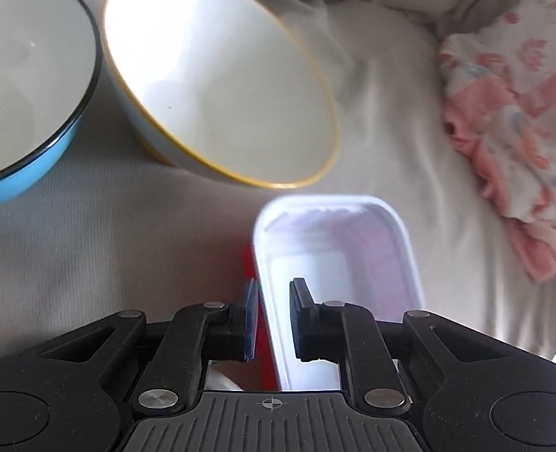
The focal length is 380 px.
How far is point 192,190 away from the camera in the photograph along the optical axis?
0.233 m

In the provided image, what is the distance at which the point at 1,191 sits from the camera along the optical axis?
13.0 cm

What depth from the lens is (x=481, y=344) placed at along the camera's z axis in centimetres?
7.7

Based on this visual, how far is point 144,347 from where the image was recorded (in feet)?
0.285

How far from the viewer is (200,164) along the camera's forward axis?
158 mm

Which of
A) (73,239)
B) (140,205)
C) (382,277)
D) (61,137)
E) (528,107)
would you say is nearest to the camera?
(61,137)

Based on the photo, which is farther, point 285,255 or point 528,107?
point 528,107

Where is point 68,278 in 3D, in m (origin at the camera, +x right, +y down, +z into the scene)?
(-0.110, 0.030, 0.181)

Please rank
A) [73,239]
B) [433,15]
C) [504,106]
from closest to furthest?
[73,239], [504,106], [433,15]

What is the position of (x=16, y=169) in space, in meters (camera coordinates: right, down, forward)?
(-0.103, -0.020, 0.126)

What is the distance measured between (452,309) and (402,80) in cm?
25.1

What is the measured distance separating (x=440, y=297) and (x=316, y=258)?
0.135m

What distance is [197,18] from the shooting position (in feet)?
0.695

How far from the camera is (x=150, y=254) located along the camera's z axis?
0.682 ft

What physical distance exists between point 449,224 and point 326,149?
194 mm

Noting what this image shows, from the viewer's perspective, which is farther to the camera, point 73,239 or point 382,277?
point 382,277

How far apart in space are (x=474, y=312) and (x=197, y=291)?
0.885ft

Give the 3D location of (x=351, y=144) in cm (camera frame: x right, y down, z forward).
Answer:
(6.2, -6.8, 31.4)

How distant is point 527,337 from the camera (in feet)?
1.200

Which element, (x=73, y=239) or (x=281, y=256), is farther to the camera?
(x=281, y=256)

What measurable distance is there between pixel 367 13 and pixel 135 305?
0.439 m

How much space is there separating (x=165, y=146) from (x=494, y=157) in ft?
1.316

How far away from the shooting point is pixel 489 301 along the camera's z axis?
13.95 inches
